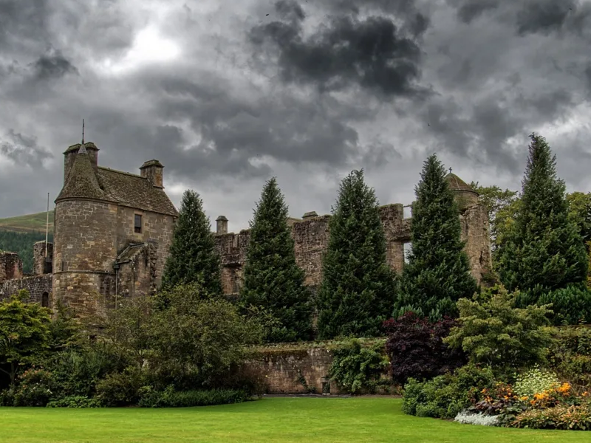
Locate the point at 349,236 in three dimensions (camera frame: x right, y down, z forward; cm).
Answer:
(242, 69, 3463)

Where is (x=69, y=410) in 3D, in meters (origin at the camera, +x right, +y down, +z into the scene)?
(-6.97, 5.83, 23.24)

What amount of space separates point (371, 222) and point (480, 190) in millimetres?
19241

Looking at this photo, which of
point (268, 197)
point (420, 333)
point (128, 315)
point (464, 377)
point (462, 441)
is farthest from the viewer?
point (268, 197)

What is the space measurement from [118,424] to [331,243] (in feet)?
62.5

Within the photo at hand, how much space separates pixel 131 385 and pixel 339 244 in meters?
13.0

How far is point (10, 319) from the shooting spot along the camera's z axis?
28415mm

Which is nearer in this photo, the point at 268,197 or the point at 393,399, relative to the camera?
the point at 393,399

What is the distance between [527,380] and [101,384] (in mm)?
13750

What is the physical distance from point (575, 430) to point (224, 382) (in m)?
13.8

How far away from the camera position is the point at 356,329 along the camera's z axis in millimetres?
32675

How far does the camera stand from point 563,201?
30682mm

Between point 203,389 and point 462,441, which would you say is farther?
point 203,389

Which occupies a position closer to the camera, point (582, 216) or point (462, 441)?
point (462, 441)

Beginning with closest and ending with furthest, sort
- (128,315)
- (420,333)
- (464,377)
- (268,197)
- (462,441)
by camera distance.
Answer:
1. (462,441)
2. (464,377)
3. (420,333)
4. (128,315)
5. (268,197)

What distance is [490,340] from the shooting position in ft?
63.9

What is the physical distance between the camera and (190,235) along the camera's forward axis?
4006 centimetres

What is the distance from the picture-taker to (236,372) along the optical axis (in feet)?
87.1

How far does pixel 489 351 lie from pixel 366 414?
11.4 feet

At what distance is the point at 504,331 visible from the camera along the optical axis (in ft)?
63.8

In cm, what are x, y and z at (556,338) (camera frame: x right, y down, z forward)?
(754, 338, 2230)

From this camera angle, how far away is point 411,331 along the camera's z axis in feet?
74.2

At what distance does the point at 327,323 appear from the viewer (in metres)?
33.4
